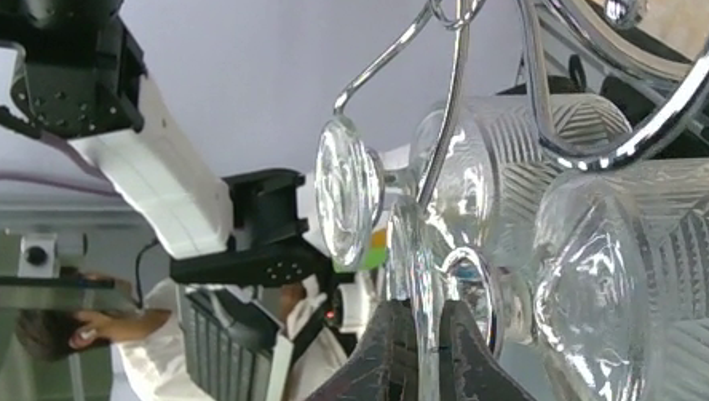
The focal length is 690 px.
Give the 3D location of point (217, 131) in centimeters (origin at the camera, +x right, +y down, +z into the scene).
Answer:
(-15.7, -8.1, 84.7)

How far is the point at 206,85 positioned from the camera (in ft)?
2.685

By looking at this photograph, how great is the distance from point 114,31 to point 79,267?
20.64 inches

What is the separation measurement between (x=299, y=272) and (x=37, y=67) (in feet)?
1.005

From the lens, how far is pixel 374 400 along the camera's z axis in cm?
8.6

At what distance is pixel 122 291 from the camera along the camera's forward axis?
0.907 meters

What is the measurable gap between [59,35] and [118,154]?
105 millimetres

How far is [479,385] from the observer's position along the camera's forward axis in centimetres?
9.0

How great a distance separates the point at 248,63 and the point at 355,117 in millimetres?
143

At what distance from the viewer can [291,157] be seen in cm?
87.8

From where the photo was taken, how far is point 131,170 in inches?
20.43

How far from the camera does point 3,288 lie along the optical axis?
825 millimetres

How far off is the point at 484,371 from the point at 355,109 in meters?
0.777

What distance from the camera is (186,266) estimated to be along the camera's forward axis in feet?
2.062

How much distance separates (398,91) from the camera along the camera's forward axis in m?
0.858

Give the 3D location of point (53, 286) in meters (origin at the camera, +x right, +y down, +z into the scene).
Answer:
(-0.340, 0.099, 0.840)

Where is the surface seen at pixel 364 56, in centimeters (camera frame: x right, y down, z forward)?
(1.5, -17.1, 83.2)
